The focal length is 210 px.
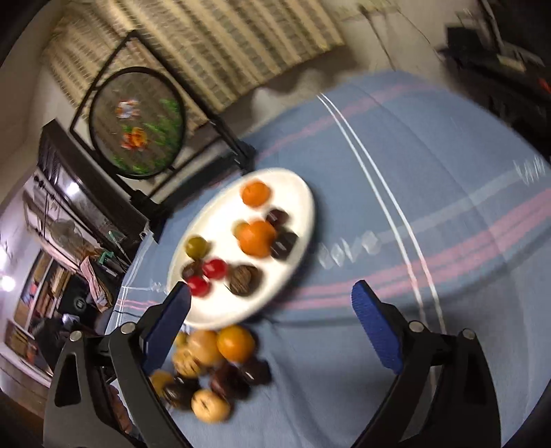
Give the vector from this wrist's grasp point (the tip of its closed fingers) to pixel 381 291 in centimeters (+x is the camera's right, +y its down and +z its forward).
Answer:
(8.8, 1.8, 2.3)

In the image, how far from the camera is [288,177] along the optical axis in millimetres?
293

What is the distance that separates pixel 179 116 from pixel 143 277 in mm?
393

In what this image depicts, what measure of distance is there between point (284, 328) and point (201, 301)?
5.45 inches

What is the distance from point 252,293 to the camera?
22.1cm

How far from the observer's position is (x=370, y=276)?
0.166 metres

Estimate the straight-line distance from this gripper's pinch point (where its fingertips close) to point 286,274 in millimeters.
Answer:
59

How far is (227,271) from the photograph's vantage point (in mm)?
272

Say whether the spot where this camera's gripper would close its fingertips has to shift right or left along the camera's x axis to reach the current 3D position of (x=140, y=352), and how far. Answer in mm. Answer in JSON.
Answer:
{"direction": "left", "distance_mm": 54}

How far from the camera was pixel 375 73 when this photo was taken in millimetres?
396

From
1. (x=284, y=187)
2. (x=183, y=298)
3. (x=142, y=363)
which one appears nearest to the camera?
(x=142, y=363)

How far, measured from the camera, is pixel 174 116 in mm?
386

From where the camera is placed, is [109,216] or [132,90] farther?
[109,216]

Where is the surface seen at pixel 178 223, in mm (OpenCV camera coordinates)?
(-246, -4, 513)

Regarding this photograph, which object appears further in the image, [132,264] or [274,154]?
[132,264]

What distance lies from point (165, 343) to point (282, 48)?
3.358 ft

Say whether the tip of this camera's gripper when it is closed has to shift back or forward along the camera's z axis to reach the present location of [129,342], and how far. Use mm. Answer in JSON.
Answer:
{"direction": "back", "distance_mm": 70}

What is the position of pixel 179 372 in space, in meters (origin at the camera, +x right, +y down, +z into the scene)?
(-0.107, 0.169, 0.182)

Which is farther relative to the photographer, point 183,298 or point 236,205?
point 236,205

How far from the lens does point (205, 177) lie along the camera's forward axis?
19.50 inches

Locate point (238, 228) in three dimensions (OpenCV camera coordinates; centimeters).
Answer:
(-4.8, 0.5, 29.3)

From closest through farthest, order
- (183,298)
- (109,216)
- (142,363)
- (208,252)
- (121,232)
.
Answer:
(142,363)
(183,298)
(208,252)
(109,216)
(121,232)

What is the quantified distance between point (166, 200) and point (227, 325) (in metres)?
0.476

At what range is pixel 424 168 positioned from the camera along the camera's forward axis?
0.607 feet

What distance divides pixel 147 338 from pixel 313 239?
0.643 feet

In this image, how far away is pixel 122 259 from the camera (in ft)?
5.250

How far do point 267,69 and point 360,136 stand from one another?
0.724m
